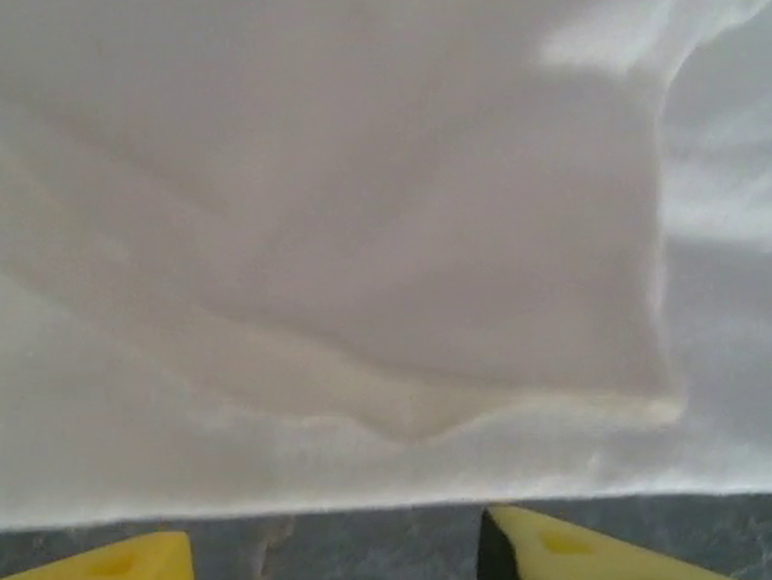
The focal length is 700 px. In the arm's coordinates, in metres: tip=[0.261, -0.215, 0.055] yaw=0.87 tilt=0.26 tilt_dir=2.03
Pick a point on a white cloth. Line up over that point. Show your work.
White cloth: pixel (287, 134)
Where the gripper would land: (312, 423)
Error right in the picture ≈ -0.003 m
Error up in the picture ≈ 0.054 m
Picture right, in the arm's axes = (cos(yaw), sin(yaw)) = (cos(0.87), sin(0.87)) = (0.645, 0.764)
Picture up, in the arm's axes = (-sin(yaw), cos(yaw)) = (-0.764, 0.645)
Move = error right × picture right + error up × picture up = -0.003 × (0.645, 0.764) + 0.054 × (-0.764, 0.645) = (-0.043, 0.033) m
Target = tip + move = (0.261, -0.215) + (-0.043, 0.033) = (0.218, -0.182) m
Distance to move = √((-0.043)² + 0.033²) = 0.054 m
Lined up to begin with (within 0.02 m)? 0.054 ≥ 0.02, so no
